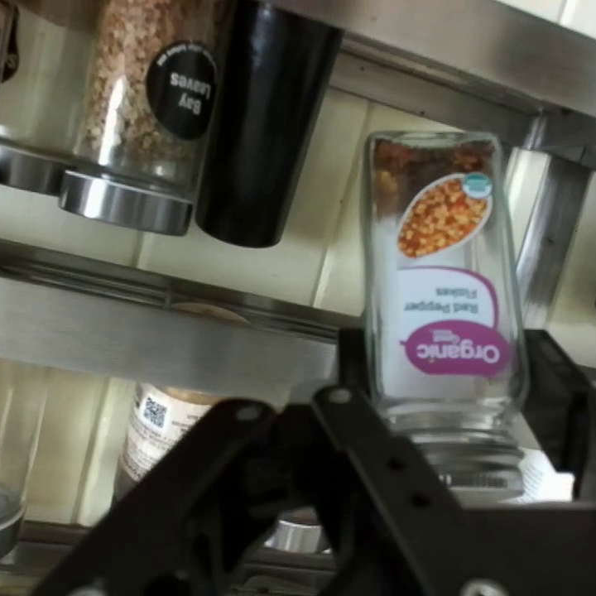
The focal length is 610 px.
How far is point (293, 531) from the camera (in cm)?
25.3
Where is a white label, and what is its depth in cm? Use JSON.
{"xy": [434, 290], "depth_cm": 15.6}
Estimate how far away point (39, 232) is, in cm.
25.8
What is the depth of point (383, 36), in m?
0.192
